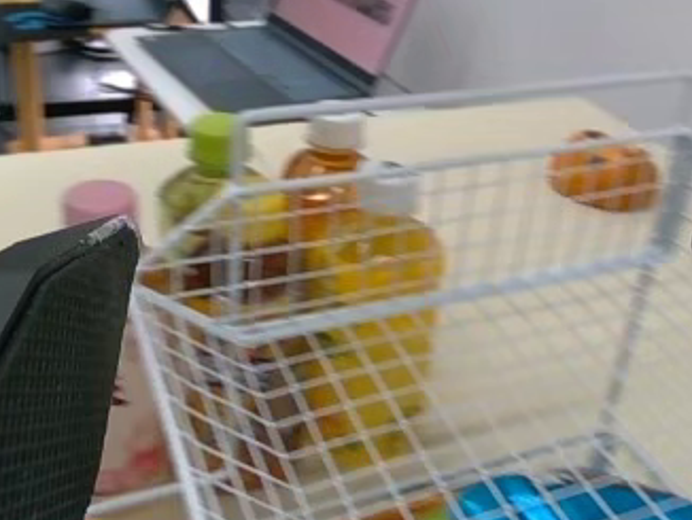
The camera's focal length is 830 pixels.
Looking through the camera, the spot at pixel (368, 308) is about 32.0 centimetres away.
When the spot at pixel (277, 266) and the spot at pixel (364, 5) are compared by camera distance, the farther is the spot at pixel (364, 5).
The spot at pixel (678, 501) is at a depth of 33.4 centimetres.
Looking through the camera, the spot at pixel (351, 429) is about 43.6 centimetres away.
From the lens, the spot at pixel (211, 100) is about 107.7 centimetres away.
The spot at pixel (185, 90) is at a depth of 109.9 centimetres.
